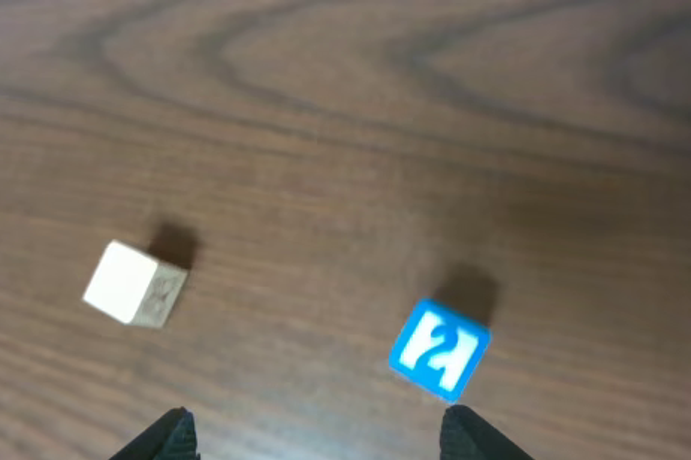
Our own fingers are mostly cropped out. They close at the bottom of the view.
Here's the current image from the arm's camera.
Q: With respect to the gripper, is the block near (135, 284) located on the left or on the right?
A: Left.
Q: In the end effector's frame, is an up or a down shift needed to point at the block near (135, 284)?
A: Down.
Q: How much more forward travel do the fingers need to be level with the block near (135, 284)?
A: 5 inches.
